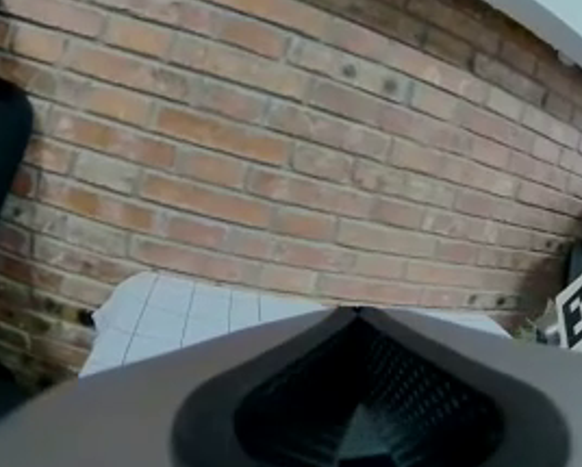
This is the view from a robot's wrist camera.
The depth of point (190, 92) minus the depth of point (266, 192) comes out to -0.08 metres.
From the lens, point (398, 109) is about 0.55 metres away.
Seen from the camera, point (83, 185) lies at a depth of 0.54 metres.
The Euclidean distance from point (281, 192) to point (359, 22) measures 0.33 metres.
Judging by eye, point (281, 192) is 0.58 metres from the camera.
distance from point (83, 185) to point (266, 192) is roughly 0.32 metres
